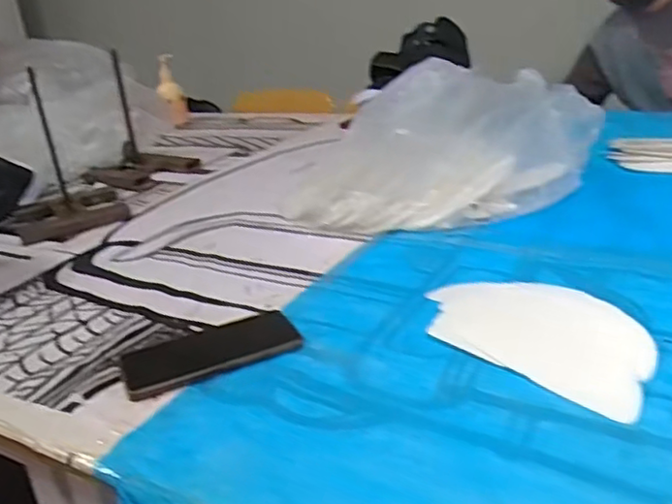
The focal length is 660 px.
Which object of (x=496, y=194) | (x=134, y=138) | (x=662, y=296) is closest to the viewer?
(x=662, y=296)

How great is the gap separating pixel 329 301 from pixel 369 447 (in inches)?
9.42

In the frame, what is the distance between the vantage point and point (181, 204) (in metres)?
1.09

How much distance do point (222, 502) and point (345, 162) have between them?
0.52 meters

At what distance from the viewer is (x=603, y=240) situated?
76.0 centimetres

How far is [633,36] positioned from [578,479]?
1.40 metres

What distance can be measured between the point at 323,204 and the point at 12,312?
0.41 meters

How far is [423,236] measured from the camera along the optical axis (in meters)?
0.84

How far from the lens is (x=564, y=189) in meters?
0.87

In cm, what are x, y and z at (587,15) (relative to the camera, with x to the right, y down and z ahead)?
(61.5, -57.9, 163.7)

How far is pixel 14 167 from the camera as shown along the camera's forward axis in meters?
1.21

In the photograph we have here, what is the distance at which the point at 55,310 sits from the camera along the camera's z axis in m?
0.77

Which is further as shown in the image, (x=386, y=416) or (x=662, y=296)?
(x=662, y=296)

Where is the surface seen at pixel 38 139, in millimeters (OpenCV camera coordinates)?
(-597, -226, 1318)

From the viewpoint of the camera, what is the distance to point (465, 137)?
84.1 cm

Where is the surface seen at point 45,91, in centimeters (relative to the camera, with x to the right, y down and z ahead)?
(-71.0, -39.2, 160.5)

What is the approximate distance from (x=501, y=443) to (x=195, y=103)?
2.26 metres

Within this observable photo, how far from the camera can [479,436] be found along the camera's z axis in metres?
0.48

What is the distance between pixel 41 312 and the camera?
0.78m

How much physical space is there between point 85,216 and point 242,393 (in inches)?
27.17

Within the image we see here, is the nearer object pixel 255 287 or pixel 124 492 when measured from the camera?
pixel 124 492

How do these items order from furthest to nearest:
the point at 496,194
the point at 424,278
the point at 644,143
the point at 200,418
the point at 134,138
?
the point at 134,138 → the point at 644,143 → the point at 496,194 → the point at 424,278 → the point at 200,418

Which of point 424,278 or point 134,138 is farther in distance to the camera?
point 134,138
